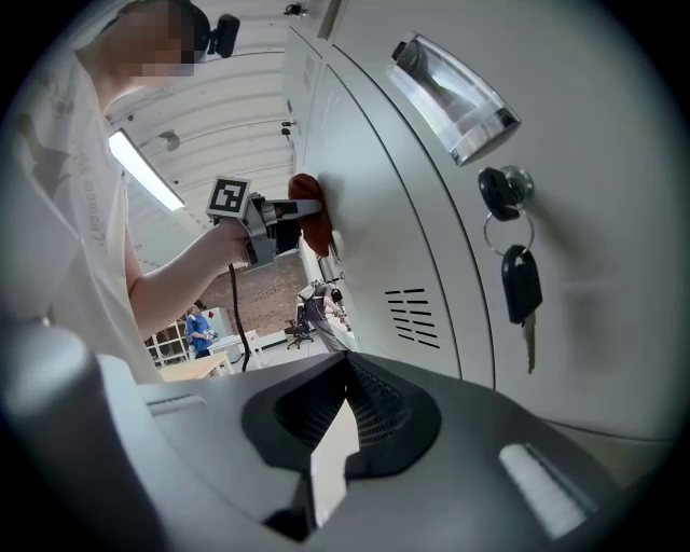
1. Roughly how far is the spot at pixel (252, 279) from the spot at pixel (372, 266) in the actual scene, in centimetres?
457.2 centimetres
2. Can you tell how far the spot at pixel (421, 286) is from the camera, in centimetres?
13.3 centimetres
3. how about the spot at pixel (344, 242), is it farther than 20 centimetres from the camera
yes
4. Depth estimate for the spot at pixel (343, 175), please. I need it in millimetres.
199 millimetres
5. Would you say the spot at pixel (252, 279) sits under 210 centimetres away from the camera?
no
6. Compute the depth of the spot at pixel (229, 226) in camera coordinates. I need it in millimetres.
221 millimetres
